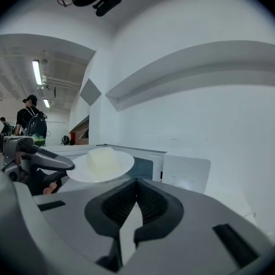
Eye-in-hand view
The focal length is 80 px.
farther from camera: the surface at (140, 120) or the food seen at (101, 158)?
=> the surface at (140, 120)
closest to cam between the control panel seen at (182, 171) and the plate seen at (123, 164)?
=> the control panel
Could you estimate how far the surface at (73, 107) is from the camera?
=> 274.9 centimeters
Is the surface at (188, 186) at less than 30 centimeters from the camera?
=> yes
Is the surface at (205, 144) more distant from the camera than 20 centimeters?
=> yes
